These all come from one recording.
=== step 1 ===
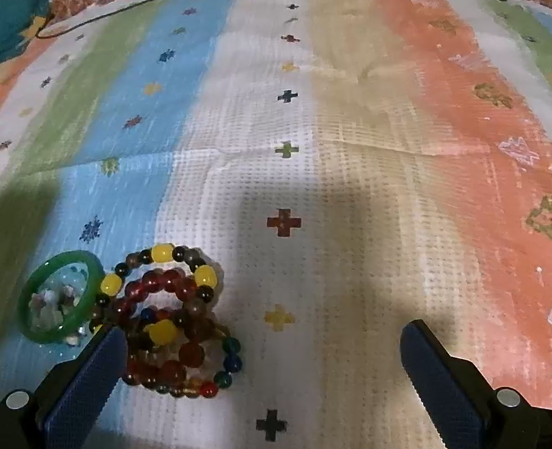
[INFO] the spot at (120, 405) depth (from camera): 16 centimetres.
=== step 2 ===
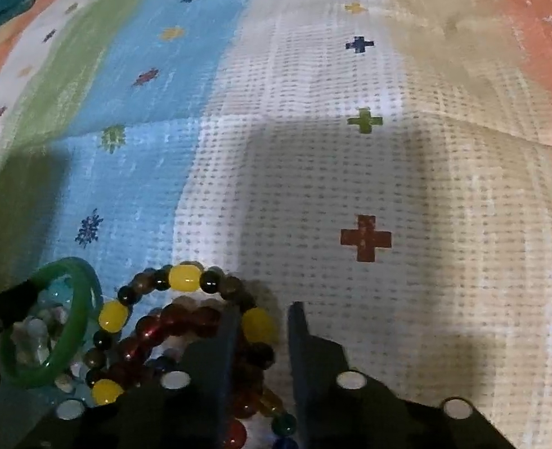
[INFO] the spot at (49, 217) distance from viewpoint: 18 centimetres.
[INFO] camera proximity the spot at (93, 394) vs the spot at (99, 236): The spot at (93, 394).
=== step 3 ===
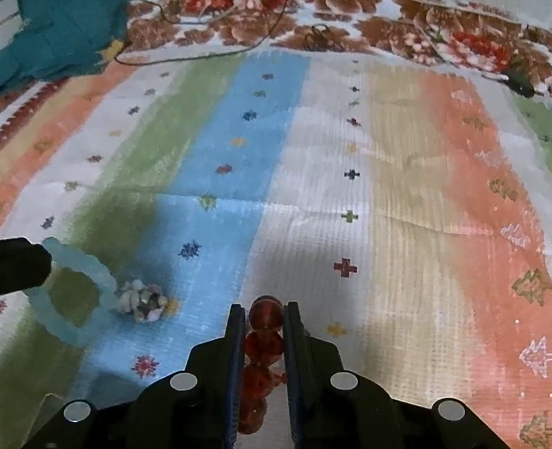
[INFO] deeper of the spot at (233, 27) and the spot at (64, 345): The spot at (233, 27).
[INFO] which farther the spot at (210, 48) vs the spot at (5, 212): The spot at (210, 48).
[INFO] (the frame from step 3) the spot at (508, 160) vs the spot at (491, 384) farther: The spot at (508, 160).
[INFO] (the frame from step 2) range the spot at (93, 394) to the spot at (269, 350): 8 centimetres.
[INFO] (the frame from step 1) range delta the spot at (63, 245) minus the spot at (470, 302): 5 centimetres.
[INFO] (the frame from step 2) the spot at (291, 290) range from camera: 13 centimetres.
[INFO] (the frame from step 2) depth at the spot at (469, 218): 13 centimetres.
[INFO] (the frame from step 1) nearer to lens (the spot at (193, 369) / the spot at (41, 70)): The spot at (193, 369).
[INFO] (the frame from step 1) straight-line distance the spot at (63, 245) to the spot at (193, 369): 14 centimetres.
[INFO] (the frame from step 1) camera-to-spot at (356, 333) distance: 17 centimetres.
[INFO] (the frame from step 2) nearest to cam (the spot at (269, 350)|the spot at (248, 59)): The spot at (269, 350).
